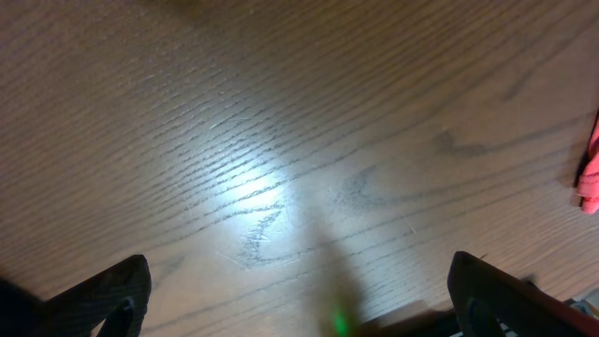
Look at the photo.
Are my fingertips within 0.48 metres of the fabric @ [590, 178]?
yes
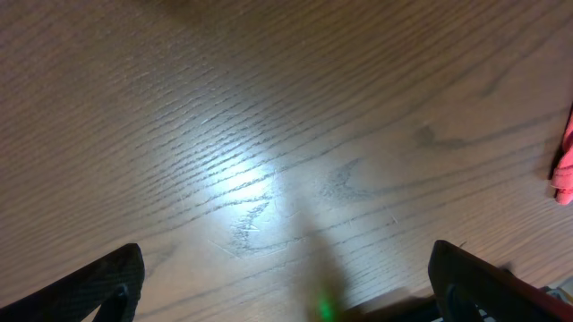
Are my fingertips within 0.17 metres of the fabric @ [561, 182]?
no
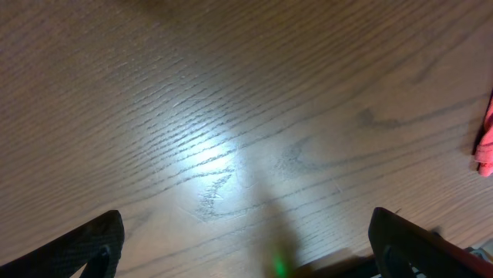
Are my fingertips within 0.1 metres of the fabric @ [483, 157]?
no
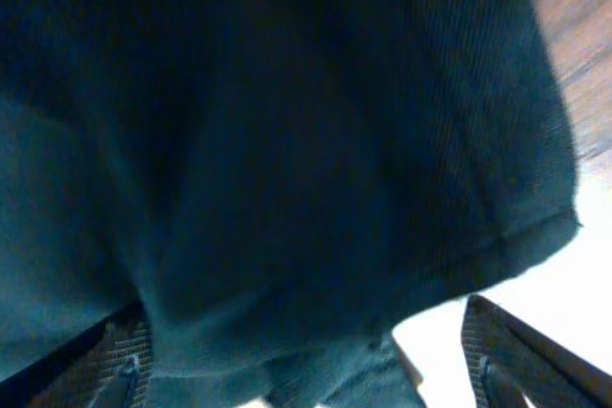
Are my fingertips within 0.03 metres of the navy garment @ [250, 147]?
no
